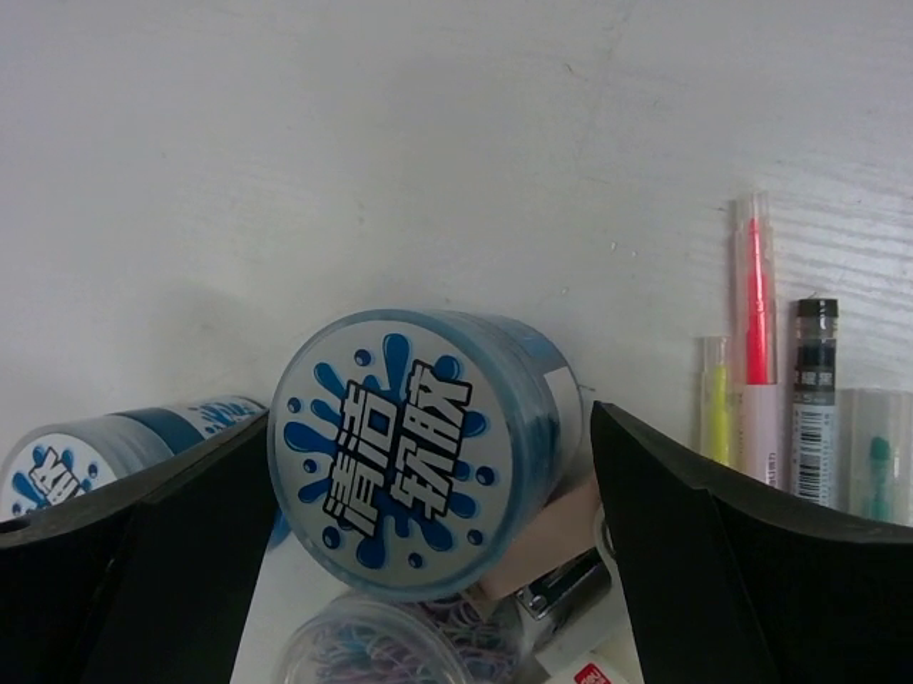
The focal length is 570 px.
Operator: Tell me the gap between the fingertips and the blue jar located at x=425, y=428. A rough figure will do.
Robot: 1 inch
